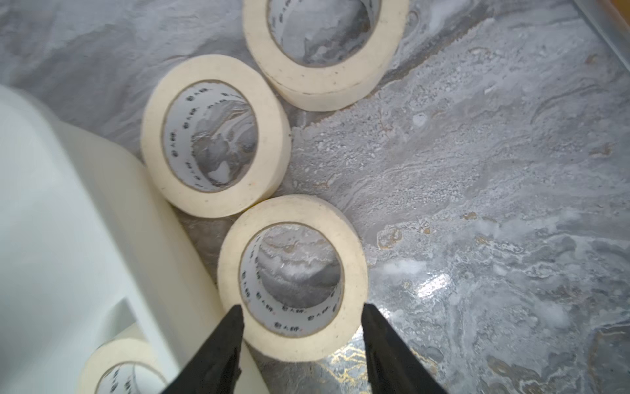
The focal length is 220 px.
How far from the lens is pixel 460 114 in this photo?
176mm

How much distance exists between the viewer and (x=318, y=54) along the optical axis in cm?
19.2

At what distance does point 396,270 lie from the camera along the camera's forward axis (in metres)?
0.185

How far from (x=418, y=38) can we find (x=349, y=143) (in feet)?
0.315

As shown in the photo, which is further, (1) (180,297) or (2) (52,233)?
(2) (52,233)

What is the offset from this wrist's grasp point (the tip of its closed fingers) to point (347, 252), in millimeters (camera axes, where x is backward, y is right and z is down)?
(-59, 29, -12)

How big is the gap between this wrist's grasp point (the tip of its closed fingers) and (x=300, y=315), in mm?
104

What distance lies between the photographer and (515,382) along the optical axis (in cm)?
17.3

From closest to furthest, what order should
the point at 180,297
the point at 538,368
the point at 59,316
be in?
the point at 180,297 → the point at 538,368 → the point at 59,316

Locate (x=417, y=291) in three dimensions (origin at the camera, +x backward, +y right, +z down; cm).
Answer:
(-18.2, 9.4, 7.6)

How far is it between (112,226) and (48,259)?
205mm

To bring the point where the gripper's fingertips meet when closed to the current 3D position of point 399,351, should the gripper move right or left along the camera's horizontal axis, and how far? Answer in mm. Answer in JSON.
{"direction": "right", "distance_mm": 29}

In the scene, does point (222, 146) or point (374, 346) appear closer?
point (374, 346)

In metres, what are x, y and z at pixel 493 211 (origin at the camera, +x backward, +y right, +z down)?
(-0.173, 0.149, 0.014)

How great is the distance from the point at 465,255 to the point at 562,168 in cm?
9.2

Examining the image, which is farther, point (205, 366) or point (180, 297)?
point (180, 297)

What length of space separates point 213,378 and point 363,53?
0.178 m

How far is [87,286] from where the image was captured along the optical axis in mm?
227

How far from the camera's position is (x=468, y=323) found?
17.7 centimetres

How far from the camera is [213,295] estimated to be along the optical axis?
18.9 cm

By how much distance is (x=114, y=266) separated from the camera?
11.6cm

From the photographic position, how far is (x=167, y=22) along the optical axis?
8.42 inches

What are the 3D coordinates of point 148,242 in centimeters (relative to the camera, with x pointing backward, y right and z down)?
(-14.5, -10.3, 3.1)

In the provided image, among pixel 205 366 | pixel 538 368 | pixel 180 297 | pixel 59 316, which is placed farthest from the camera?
pixel 59 316

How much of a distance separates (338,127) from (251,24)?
0.097 m

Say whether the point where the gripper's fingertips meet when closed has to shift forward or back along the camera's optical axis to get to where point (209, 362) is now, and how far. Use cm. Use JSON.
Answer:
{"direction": "back", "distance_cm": 3.1}

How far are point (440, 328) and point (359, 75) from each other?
196mm
